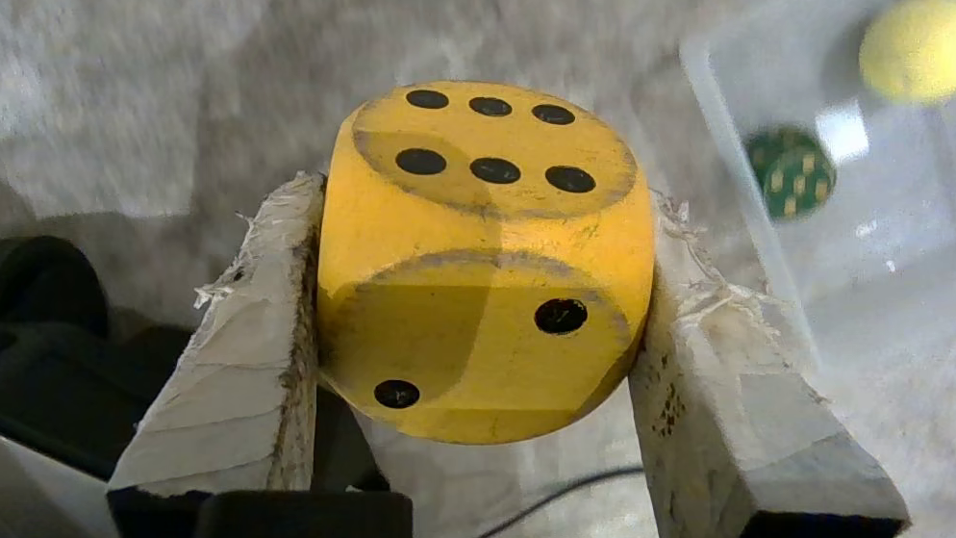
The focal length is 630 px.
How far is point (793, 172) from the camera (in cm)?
40.8
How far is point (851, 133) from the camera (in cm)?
44.6
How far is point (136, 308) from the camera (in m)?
0.534
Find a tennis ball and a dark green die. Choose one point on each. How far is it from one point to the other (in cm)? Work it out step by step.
Tennis ball: at (924, 44), depth: about 37.2 cm
Dark green die: at (789, 171), depth: about 40.8 cm
Difference across the image: about 9.4 cm
Depth difference = 40.8 - 37.2 = 3.6 cm
Total distance = sqrt(difference across the image^2 + depth difference^2) = sqrt(9.4^2 + 3.6^2) = 10.1 cm
